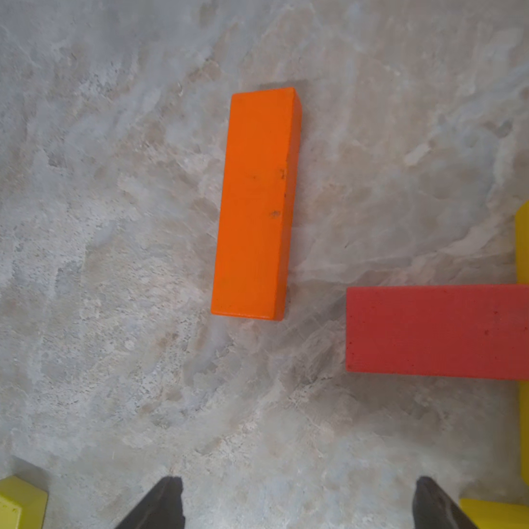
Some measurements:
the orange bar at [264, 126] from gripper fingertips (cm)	13.1
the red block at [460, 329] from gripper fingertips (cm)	7.5
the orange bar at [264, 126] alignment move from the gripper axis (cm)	1.4 left, 9.0 up
